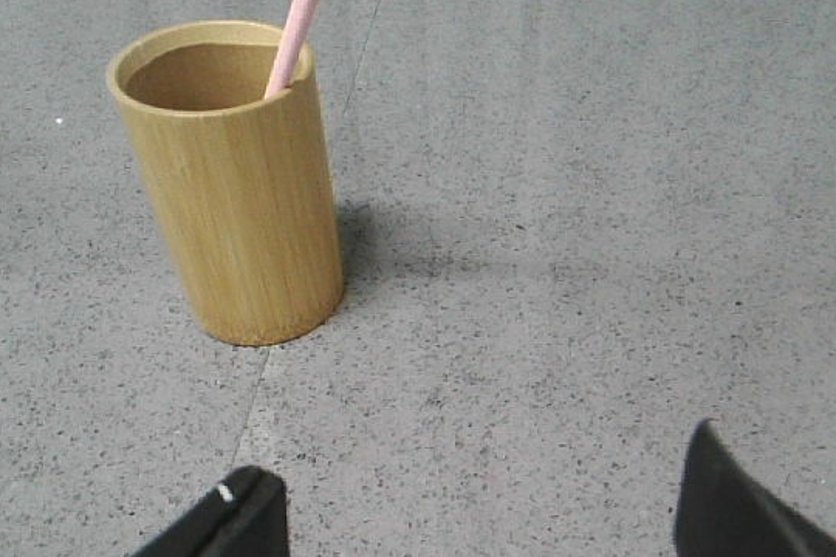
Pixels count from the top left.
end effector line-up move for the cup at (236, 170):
Left by 3.8 inches, up by 0.6 inches.
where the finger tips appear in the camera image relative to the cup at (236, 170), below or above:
Below.
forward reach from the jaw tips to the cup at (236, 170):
8.1 inches.
